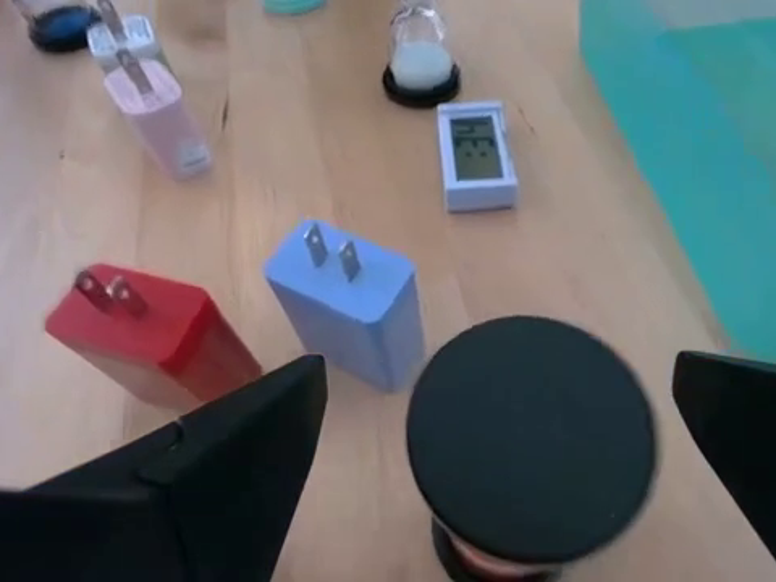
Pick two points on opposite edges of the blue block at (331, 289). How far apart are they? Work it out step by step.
Actual size ≈ 6.2 cm
Opposite edges: (271, 257), (422, 338)
Size in pixels = sqrt((422 - 271)^2 + (338 - 257)^2) = 171 px
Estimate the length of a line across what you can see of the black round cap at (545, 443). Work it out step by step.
Actual size ≈ 4.3 cm
Opposite edges: (416, 481), (652, 412)
Size in pixels = sqrt((652 - 416)^2 + (481 - 412)^2) = 246 px
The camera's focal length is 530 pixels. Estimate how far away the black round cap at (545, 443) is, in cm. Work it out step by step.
Depth = focal length * actual size / size in pixels = 530 * 4.3 / 246 = 9.3 cm
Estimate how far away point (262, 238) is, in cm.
25.0
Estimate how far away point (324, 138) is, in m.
0.289
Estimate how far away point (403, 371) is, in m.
0.201
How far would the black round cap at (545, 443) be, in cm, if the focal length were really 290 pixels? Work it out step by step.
Depth = focal length * actual size / size in pixels = 290 * 4.3 / 246 = 5.1 cm
